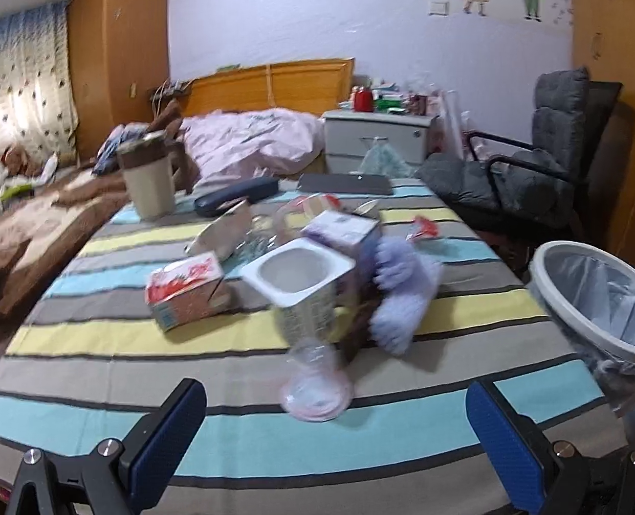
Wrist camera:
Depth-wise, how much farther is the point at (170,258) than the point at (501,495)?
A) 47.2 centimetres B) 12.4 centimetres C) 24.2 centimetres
C)
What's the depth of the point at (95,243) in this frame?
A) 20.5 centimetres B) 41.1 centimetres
B)
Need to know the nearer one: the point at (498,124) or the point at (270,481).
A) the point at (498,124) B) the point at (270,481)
B)
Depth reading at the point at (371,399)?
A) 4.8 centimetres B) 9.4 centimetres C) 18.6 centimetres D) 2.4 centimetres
C)
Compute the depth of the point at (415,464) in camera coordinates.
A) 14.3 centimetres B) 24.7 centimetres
A)
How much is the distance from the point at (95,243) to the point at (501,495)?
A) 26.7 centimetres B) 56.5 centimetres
B)
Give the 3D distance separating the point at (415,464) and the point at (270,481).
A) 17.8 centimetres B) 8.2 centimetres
B)
